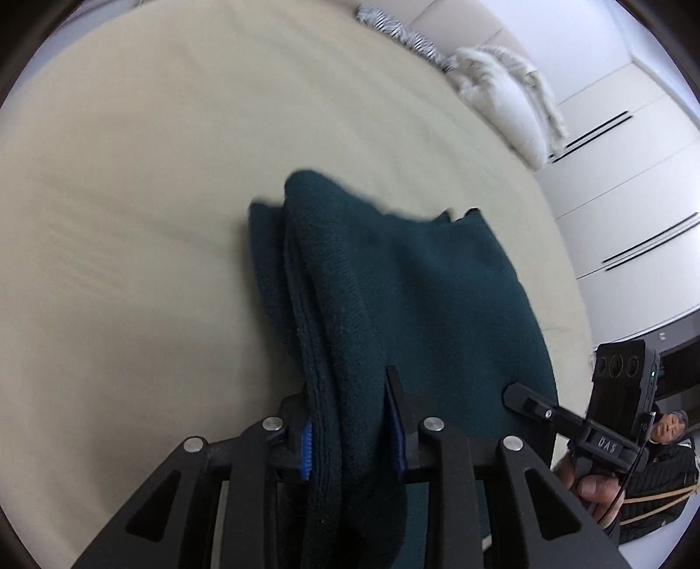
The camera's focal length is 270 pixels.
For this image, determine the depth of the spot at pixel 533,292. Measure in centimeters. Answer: 36.8 centimeters.
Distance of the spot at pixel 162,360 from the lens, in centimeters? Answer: 8.4 centimeters.
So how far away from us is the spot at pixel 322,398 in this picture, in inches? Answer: 3.5 inches.
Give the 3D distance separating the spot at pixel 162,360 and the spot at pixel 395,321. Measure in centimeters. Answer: 11.3 centimeters.
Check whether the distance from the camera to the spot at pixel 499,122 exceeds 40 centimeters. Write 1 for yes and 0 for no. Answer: 1
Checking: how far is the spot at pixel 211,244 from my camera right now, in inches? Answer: 4.3 inches.
